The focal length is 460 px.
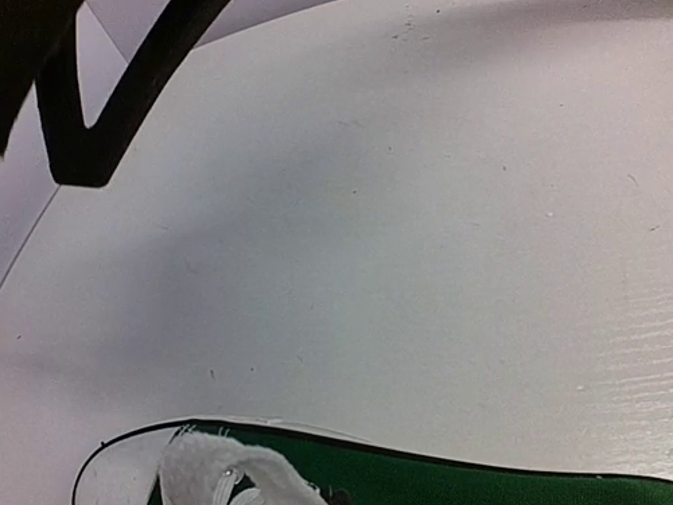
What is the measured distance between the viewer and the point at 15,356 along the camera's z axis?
313 mm

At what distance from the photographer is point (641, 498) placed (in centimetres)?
9.5

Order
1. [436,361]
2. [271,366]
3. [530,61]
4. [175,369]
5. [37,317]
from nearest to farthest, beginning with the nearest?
[436,361]
[271,366]
[175,369]
[530,61]
[37,317]

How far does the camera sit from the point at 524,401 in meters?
0.166

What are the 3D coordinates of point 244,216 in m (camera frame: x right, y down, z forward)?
(-0.062, -0.025, 0.305)

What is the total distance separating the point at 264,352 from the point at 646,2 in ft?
1.424

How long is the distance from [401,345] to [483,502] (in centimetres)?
9.6

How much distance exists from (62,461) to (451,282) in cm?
25.1

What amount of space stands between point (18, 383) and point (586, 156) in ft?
1.396

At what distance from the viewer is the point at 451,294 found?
0.211 m

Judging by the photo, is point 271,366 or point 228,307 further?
point 228,307

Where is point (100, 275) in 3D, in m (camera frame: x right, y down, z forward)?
(-0.187, 0.017, 0.330)

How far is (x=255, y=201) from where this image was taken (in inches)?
12.23

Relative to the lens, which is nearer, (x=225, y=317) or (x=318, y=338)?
(x=318, y=338)

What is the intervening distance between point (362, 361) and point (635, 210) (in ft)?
0.517

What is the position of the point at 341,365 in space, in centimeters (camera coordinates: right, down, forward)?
(0.2, 5.2, 20.8)

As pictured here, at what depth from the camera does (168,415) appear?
0.223 m

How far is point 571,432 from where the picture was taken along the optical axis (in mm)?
151

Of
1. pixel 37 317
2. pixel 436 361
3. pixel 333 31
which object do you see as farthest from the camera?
pixel 333 31

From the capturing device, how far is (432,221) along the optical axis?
0.243m

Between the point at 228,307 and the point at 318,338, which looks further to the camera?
the point at 228,307

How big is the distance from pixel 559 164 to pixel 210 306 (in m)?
0.217

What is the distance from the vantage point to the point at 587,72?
0.277 m
